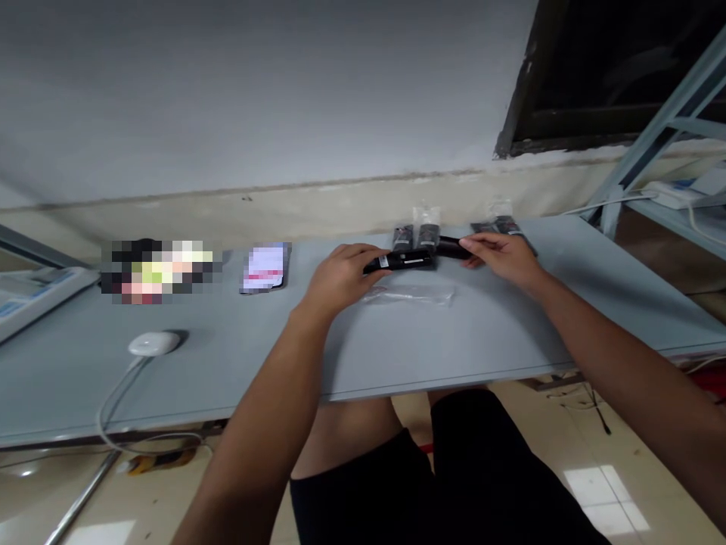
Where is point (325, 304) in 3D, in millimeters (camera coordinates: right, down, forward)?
(-45, 53, 323)

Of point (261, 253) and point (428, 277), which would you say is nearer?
point (428, 277)

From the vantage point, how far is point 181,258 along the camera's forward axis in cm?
50.2

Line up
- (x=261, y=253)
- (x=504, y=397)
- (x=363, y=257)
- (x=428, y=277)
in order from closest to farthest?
(x=363, y=257), (x=428, y=277), (x=261, y=253), (x=504, y=397)

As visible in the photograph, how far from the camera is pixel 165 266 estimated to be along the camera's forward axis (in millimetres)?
491

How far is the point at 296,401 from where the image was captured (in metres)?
0.270

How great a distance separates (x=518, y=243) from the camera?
0.999 feet

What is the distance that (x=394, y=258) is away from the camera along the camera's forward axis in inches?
15.28

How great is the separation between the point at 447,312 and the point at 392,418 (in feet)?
0.802

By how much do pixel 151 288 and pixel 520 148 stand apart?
2.439ft

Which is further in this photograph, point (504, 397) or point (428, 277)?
point (504, 397)

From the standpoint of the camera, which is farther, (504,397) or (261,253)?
(504,397)

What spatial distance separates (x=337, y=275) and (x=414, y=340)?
0.536 ft

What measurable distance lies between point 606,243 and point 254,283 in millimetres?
687

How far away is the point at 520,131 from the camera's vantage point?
0.425 meters

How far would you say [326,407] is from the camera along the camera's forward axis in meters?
0.352

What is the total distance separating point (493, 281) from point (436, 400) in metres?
0.346

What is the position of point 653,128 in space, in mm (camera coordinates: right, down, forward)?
(456, -303, 300)

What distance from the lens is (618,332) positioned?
0.753 ft

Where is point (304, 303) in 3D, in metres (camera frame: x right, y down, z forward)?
(-0.072, 0.053, 0.331)

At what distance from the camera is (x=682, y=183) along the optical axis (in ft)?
1.188

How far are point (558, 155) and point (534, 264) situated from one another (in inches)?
14.24

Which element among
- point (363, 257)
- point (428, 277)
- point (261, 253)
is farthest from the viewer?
point (261, 253)
